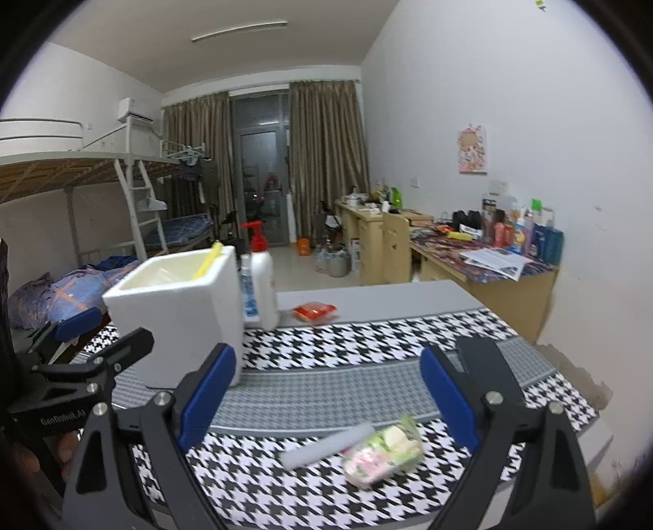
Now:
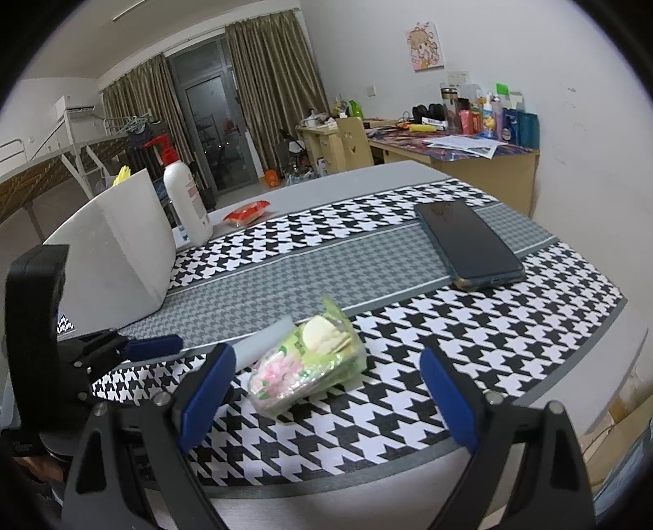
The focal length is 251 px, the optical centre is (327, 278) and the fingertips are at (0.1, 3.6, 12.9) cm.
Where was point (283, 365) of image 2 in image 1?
[373, 456]
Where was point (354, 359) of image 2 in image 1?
[420, 456]
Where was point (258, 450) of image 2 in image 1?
[347, 507]
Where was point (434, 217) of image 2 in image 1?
[470, 352]
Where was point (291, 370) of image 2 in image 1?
[381, 460]
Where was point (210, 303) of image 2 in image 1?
[293, 395]
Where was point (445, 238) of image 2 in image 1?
[475, 370]
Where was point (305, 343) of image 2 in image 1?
[387, 444]
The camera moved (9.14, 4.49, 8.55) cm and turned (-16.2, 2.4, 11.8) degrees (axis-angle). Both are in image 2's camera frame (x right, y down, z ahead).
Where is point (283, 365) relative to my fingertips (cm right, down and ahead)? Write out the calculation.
Match in image 1: (373, 456)
Lens distortion: too large to triangulate
Depth by eye ≈ 15.2 cm
Right of the camera ≈ -2.8 cm
Down from the camera ≈ 5.6 cm
Offset = (right, down, depth) − fingertips = (-2.8, 5.6, 15.2) − (0.1, 3.6, 12.9) = (-2.9, 2.0, 2.3) cm
If I closed now, would that point be between the fingertips? no
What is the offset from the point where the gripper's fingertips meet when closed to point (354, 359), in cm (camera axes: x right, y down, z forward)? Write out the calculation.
Match in image 1: (420, 456)
Lens distortion: too large to triangulate
Depth by eye ≈ 14.1 cm
Right of the camera ≈ 1.6 cm
Down from the camera ≈ 4.8 cm
Offset = (right, down, depth) − fingertips = (1.6, 4.8, 14.1) − (0.1, 3.6, 12.9) = (1.5, 1.2, 1.2) cm
If I closed now, would that point be between the fingertips? maybe
